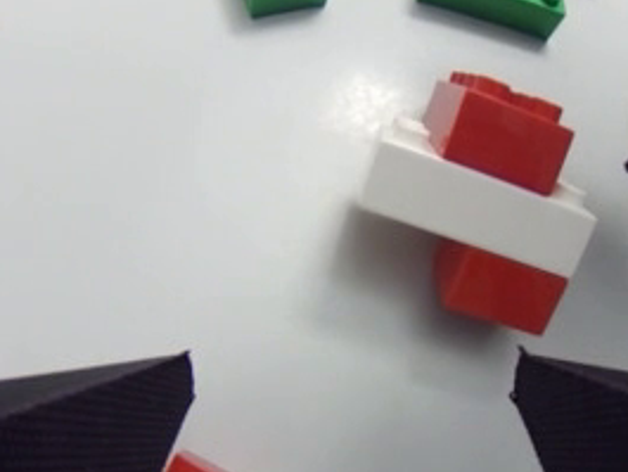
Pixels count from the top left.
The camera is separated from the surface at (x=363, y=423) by 15.5 cm.
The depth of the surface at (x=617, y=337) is 17.2 cm.
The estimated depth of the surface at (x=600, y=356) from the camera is 16.9 cm.
